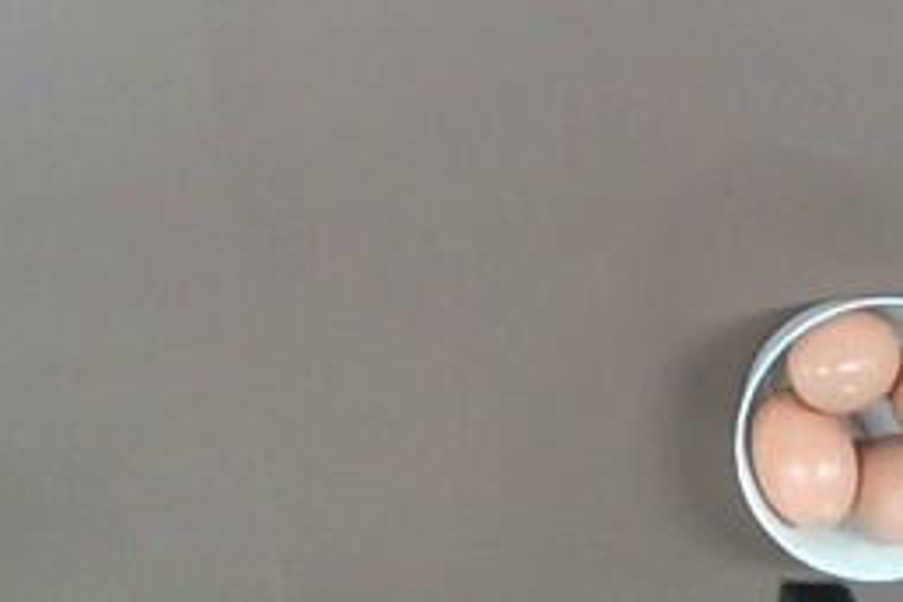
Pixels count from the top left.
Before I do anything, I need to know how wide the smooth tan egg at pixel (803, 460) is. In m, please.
Roughly 0.042 m.
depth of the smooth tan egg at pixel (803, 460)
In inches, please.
Around 21.3 in.
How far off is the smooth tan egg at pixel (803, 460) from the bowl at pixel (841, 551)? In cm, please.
Somewhere around 4.2 cm.
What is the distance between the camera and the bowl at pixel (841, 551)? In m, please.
Roughly 0.546 m.
